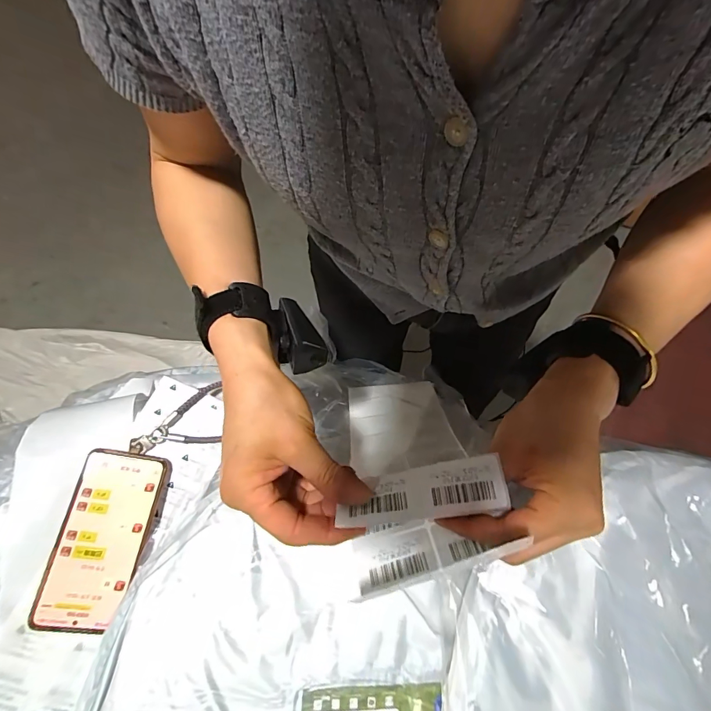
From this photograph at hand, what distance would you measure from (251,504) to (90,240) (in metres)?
1.890

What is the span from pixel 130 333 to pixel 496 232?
4.393 ft

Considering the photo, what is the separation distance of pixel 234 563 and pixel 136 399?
21.2 cm

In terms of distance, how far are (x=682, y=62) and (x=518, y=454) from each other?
7.36 inches

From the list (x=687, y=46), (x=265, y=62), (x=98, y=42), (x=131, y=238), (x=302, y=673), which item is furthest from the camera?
(x=131, y=238)

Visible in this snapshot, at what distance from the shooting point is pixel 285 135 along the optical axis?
0.623 feet

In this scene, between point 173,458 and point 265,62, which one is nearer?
point 265,62

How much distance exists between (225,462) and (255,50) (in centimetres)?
21.0

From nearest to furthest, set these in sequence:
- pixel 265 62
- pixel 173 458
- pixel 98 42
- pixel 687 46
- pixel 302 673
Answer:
1. pixel 687 46
2. pixel 265 62
3. pixel 98 42
4. pixel 302 673
5. pixel 173 458

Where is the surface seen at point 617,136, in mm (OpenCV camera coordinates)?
(105, -88, 155)

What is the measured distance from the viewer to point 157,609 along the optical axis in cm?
35.3

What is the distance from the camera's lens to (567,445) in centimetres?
22.1

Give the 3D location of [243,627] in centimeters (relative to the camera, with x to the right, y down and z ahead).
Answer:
(-10.2, 24.8, 35.2)

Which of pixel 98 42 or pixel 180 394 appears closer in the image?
pixel 98 42

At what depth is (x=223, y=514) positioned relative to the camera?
0.385 metres

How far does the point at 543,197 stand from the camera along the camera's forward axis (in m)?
0.181

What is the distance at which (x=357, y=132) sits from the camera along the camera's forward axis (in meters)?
0.181

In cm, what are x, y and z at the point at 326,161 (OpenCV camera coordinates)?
(-1.4, -9.6, 19.2)

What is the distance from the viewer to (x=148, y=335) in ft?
4.172

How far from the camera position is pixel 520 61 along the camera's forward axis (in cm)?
14.7

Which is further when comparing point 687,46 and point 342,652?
point 342,652

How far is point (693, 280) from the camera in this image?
0.258 m

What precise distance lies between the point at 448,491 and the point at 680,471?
1.116ft
